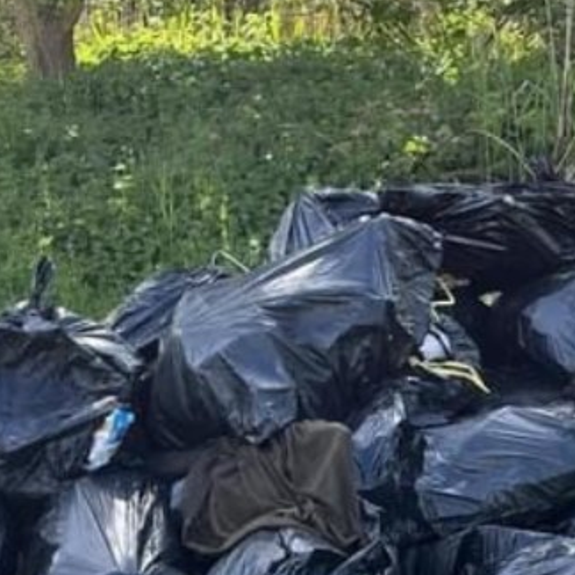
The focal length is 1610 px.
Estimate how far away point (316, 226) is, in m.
4.023
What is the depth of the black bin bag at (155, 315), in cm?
405.5
